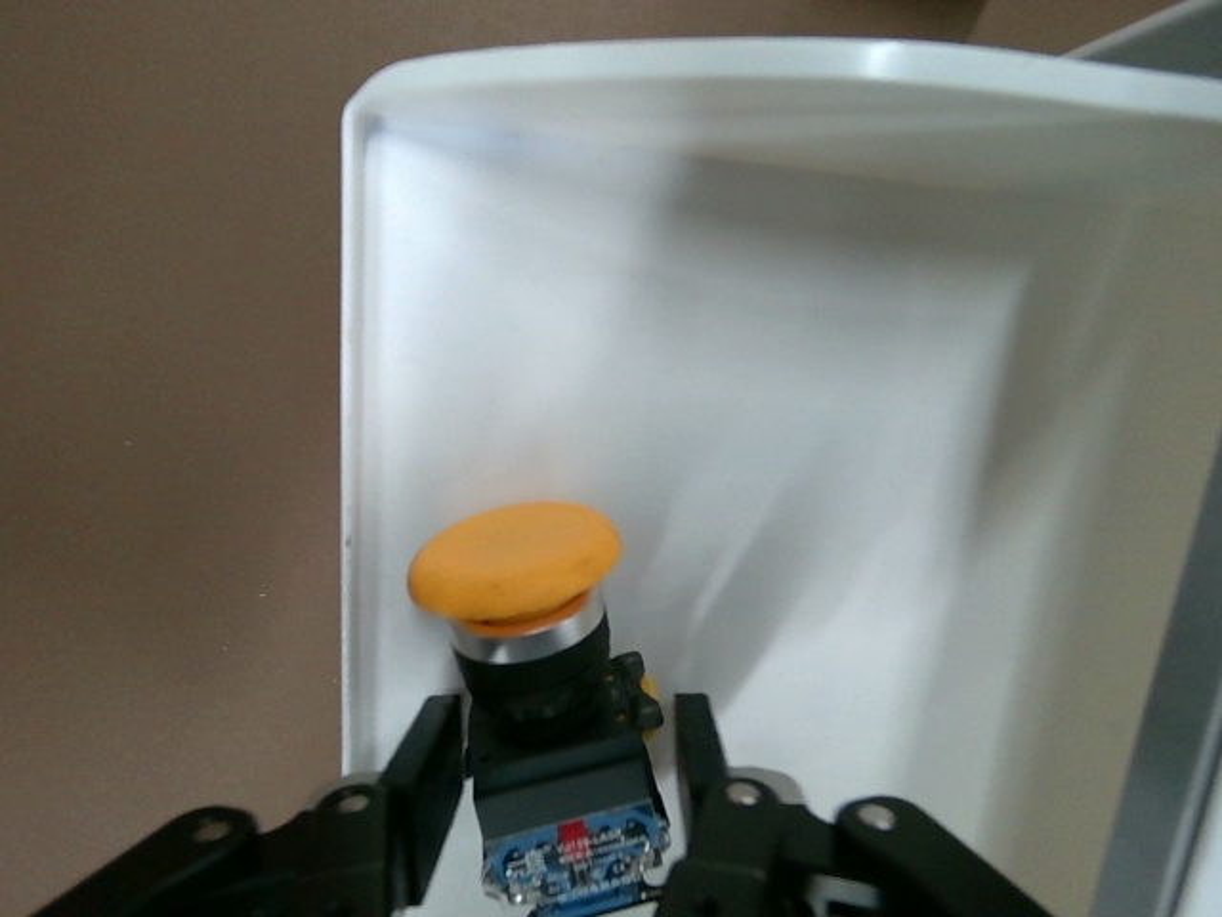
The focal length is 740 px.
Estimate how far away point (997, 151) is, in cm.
11.2
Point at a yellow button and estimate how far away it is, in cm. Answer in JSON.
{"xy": [524, 558], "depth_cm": 13.5}
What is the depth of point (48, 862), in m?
0.393
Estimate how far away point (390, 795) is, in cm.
11.7
